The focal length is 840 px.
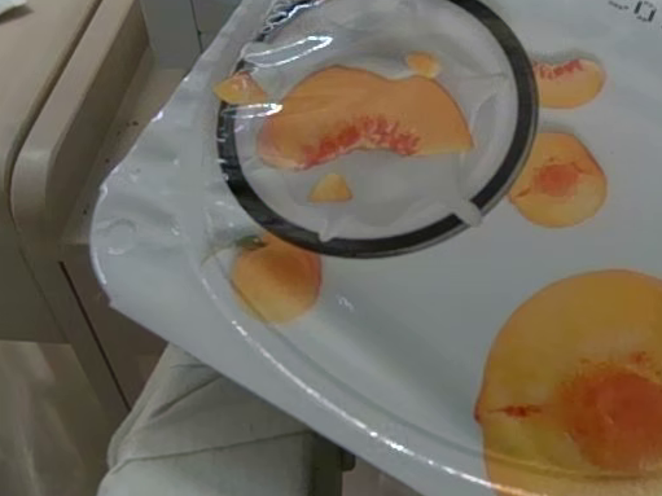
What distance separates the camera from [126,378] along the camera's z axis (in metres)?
0.469

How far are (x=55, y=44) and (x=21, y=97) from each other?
3.7 cm

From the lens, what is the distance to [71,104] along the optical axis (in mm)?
360

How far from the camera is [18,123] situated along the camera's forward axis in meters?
0.351

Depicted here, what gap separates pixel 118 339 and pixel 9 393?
29.3 cm

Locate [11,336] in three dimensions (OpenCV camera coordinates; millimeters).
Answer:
(-157, 43, 439)

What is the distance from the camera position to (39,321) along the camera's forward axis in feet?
1.388

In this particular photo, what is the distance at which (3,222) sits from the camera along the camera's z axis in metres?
0.348

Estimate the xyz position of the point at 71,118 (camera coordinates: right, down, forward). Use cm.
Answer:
(-10.5, -5.4, 35.4)

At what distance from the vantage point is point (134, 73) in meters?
0.403

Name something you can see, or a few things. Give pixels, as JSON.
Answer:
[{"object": "cup", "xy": [507, 198]}]

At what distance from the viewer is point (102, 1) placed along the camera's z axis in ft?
1.333

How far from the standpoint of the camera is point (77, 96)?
36.2 centimetres
